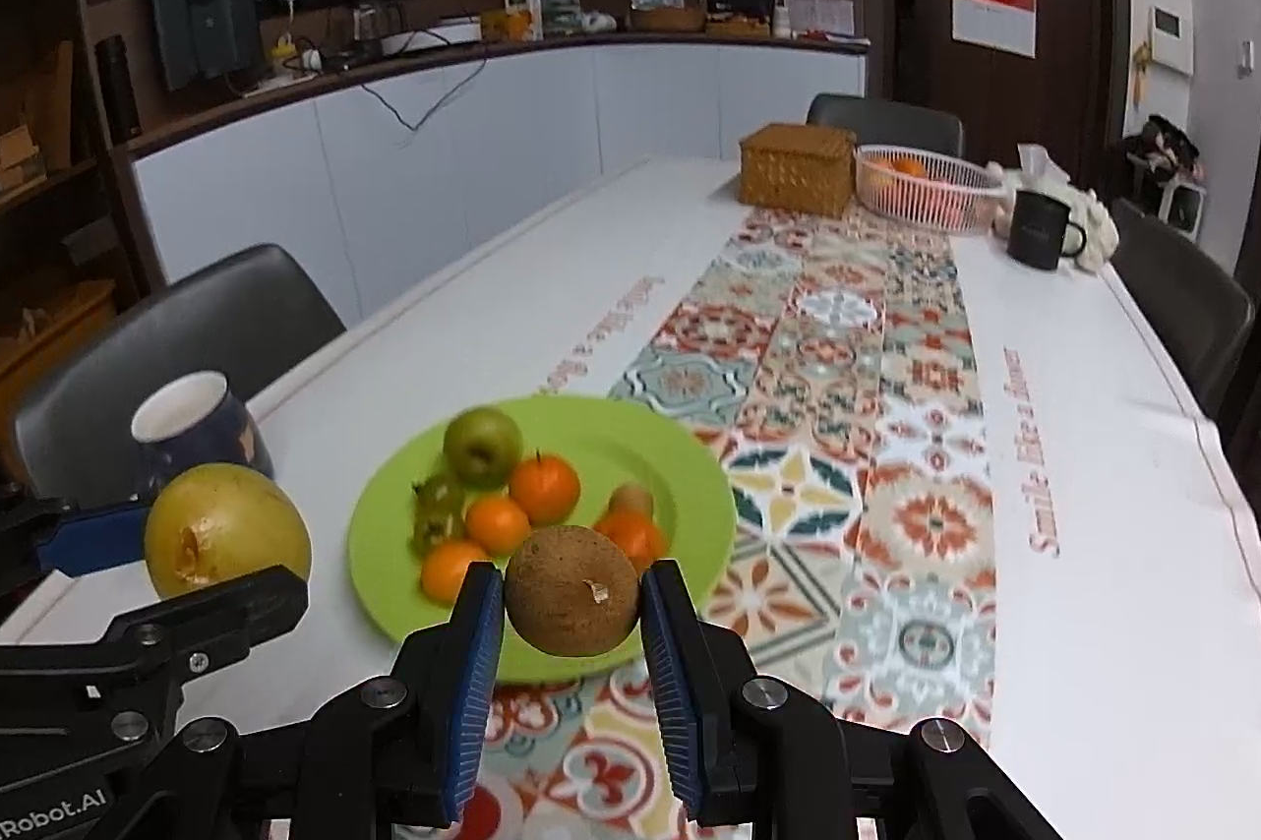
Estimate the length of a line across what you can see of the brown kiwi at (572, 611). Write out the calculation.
True span ≈ 2.7 cm
Endpoints: (572, 525), (572, 658)
Apparent span = 658 − 525 = 133 px
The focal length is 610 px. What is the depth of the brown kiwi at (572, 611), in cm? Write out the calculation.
Distance = focal length × true span ÷ apparent span = 610 × 2.7 ÷ 133 = 12.4 cm
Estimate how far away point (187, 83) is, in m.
1.01
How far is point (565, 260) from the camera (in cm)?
70.3
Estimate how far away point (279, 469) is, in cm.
42.4
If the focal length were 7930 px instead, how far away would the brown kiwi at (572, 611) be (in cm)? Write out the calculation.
Distance = focal length × true span ÷ apparent span = 7930 × 2.7 ÷ 133 = 161.0 cm
